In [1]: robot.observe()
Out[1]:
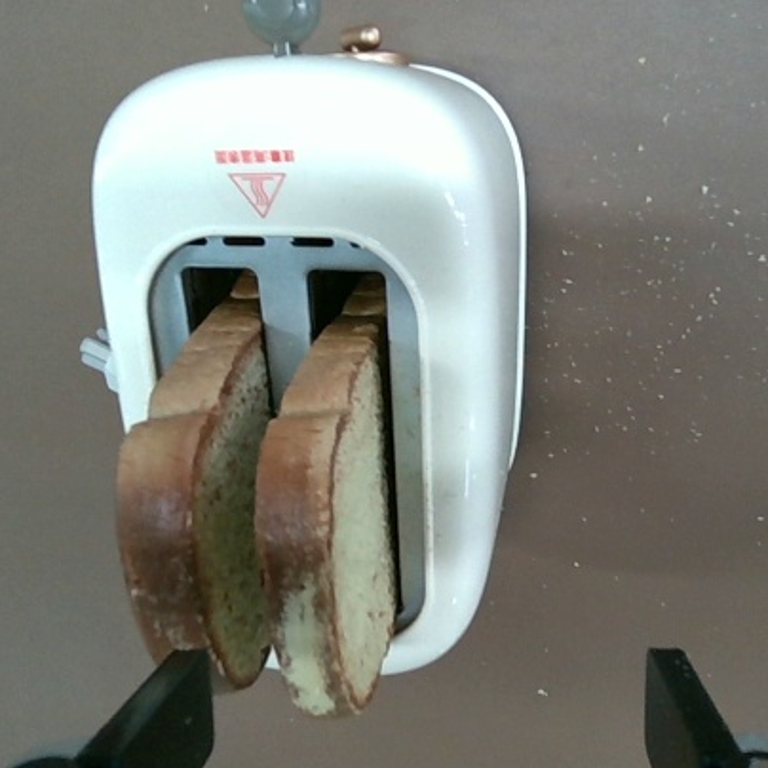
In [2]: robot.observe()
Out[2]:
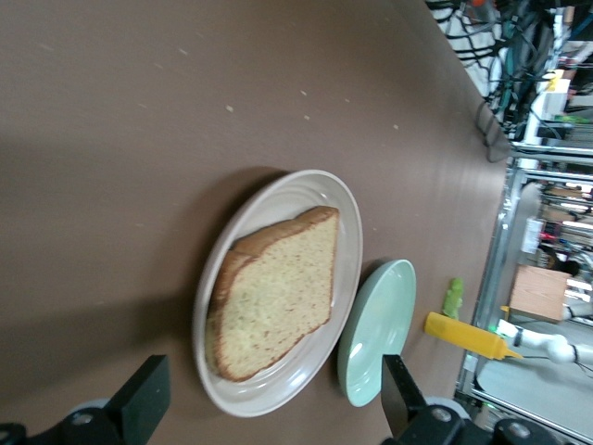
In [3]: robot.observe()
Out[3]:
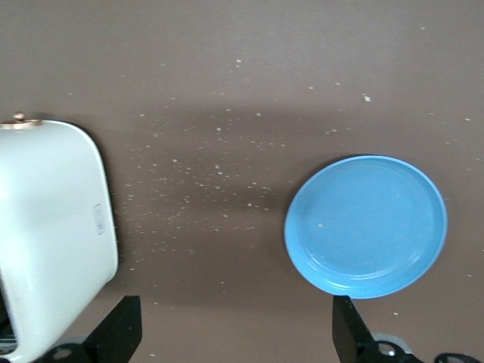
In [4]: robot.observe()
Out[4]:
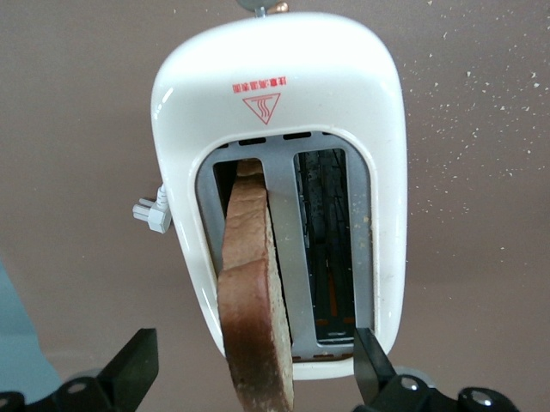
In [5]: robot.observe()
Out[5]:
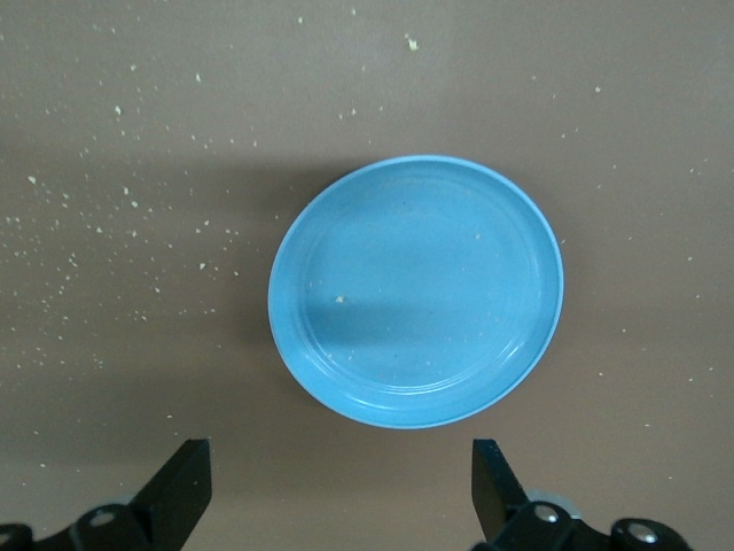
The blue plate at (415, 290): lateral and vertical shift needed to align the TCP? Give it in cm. 4.1 cm right, then 4.2 cm up
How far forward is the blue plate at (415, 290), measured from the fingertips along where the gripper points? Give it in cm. 15.2 cm
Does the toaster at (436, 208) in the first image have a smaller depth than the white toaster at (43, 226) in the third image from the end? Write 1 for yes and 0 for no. 1
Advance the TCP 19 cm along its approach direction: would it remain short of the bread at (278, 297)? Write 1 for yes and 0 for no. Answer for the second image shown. 0
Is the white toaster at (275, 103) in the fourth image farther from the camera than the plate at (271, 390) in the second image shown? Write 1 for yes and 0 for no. 0
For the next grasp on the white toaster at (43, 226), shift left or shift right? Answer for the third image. left
